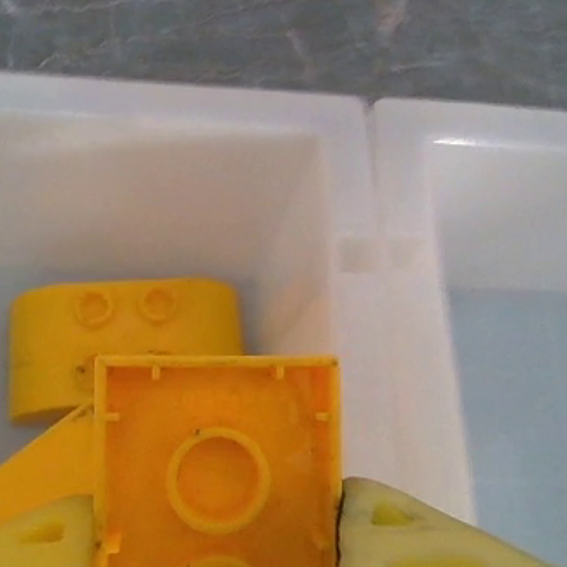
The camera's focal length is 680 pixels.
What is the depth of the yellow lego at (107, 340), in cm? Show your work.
Real span ≈ 6.0 cm
Opposite edges: (10, 360), (238, 314)
Span in the image = √((238 - 10)² + (360 - 314)²) = 233 px
Depth = focal length · real span / span in the image = 680 · 6.0 / 233 = 17.5 cm
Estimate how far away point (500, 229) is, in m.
0.16
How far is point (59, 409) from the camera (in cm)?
16.4
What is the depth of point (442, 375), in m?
0.11
